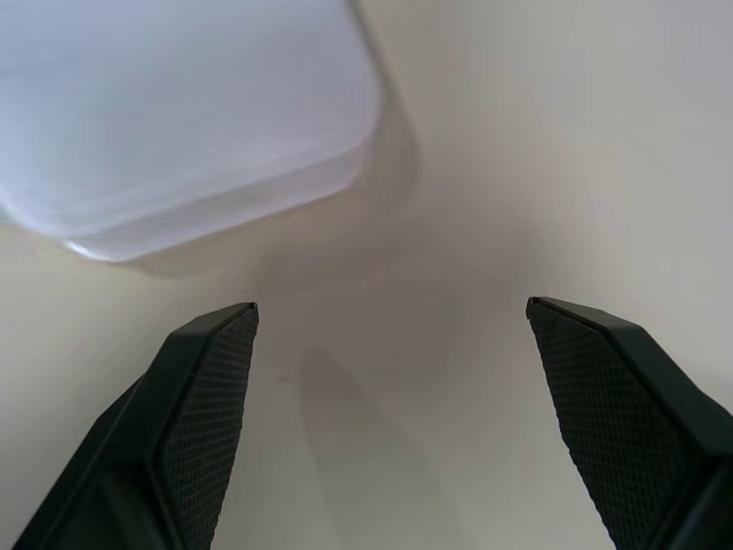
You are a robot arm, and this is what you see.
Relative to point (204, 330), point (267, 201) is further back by 4 centimeters.
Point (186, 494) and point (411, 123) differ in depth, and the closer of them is point (186, 494).
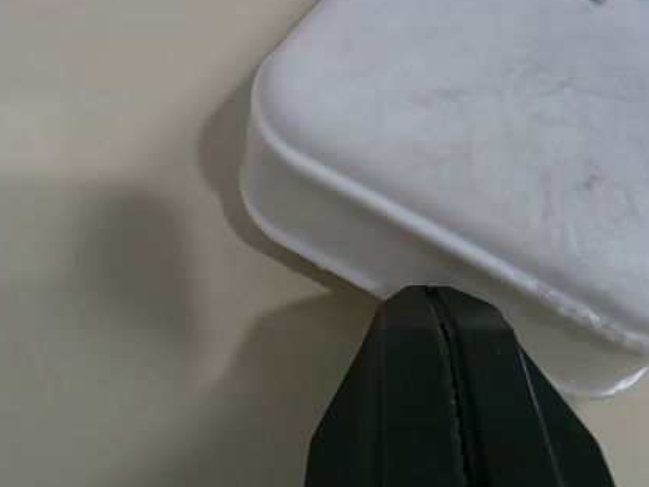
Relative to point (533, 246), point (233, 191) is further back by 3 centimeters.
